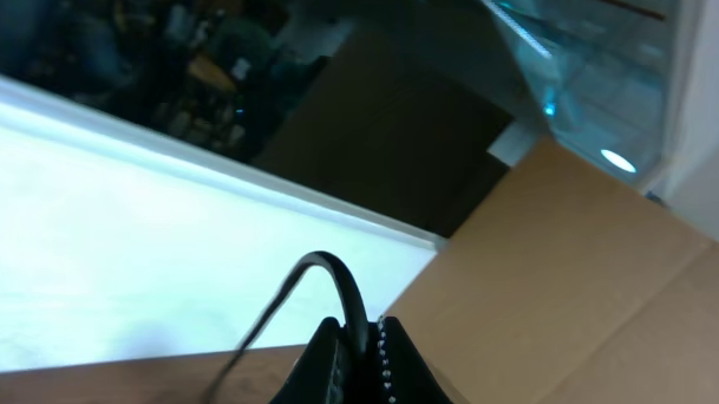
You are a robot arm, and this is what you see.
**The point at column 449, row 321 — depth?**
1010 mm.

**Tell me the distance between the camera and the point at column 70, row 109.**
389 mm.

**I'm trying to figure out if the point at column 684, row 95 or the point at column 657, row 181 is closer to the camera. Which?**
The point at column 684, row 95.

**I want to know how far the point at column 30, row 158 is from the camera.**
371 mm.

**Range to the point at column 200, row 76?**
477 mm.

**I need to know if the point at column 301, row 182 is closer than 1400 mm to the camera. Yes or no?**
Yes.

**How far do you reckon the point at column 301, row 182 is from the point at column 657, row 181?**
2471 mm.

